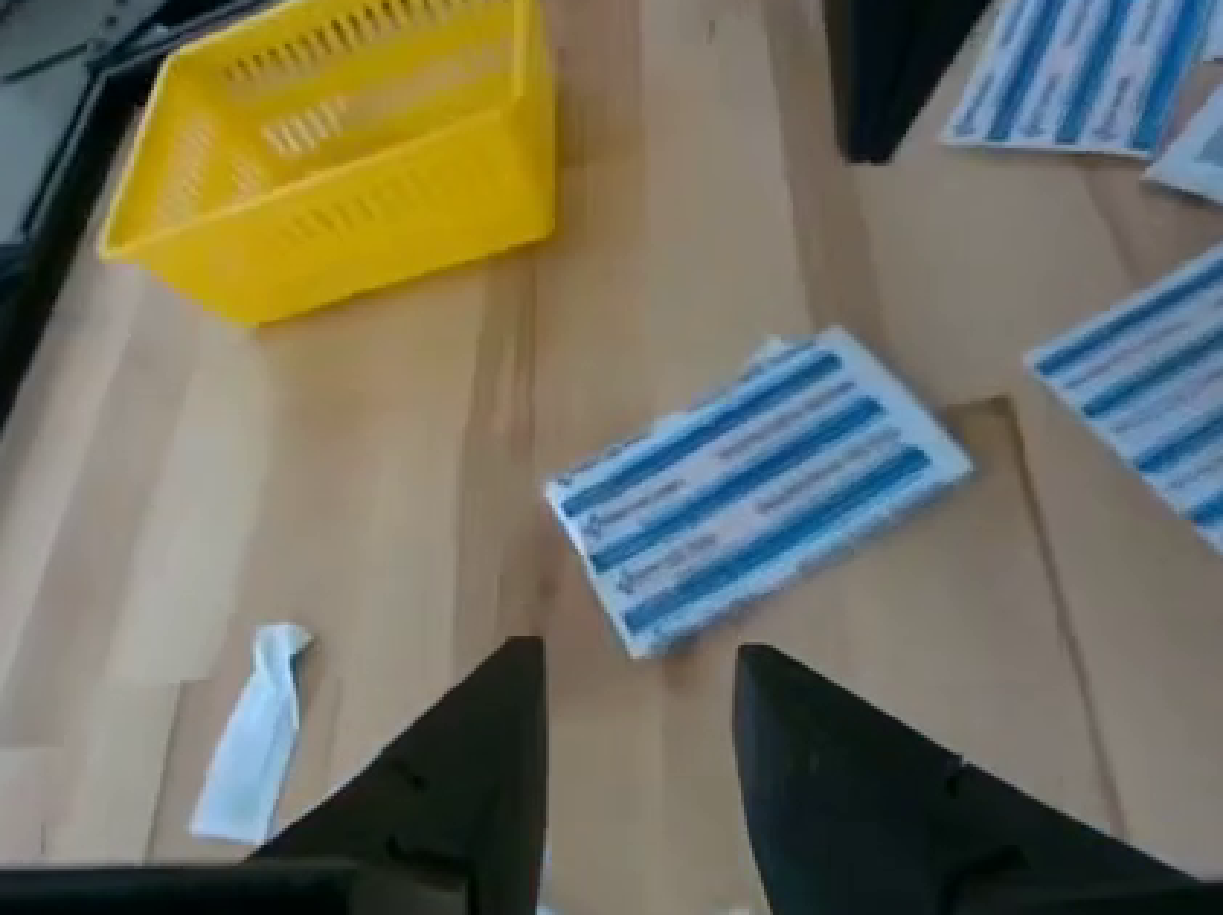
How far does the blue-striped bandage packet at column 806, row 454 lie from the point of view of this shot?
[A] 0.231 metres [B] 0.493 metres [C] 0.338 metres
[A] 0.231 metres

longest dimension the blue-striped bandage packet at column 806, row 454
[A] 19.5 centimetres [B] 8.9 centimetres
[B] 8.9 centimetres

